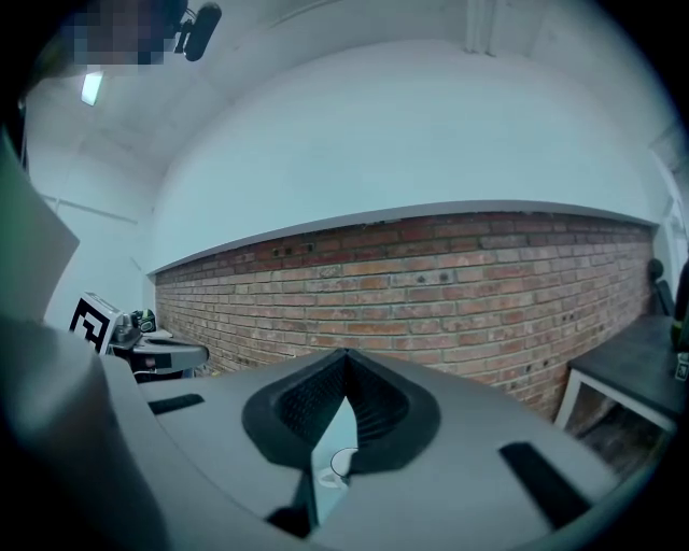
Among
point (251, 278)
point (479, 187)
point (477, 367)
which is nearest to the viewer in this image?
point (479, 187)

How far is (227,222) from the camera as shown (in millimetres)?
699

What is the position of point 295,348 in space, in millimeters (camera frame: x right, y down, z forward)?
(-225, 343, 674)

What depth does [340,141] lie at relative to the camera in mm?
553

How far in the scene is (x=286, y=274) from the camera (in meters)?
0.72

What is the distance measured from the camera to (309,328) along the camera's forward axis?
0.66m

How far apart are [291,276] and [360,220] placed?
39.2 cm

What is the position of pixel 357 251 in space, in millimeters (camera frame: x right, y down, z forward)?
(49, -82, 632)

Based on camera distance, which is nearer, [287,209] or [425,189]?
[425,189]

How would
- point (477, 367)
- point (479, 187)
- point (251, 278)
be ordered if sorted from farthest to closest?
point (251, 278)
point (477, 367)
point (479, 187)

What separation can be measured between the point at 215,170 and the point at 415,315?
1440 mm

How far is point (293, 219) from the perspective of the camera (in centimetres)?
57.4

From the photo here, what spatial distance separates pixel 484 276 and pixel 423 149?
502 mm

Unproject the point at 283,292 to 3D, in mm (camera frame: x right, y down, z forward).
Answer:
(-285, 93, 719)

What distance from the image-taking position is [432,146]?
44.6cm

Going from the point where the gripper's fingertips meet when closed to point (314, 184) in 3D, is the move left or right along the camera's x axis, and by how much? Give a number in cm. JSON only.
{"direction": "left", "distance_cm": 10.8}

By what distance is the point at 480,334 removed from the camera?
464mm

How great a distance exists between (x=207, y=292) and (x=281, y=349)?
2.378 feet

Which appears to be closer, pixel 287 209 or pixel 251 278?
pixel 287 209

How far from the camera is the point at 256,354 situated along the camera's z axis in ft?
2.43

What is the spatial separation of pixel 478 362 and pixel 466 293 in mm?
267

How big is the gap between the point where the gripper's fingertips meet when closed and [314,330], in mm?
594

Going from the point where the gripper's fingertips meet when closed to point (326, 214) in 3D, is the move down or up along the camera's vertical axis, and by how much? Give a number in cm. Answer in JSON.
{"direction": "up", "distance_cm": 24.9}

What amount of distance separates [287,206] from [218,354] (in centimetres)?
104.9

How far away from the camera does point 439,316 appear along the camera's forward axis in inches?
20.44

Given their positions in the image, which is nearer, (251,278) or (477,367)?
(477,367)

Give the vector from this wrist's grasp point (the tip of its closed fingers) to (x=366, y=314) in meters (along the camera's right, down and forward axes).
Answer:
(0.086, 0.109, 0.492)
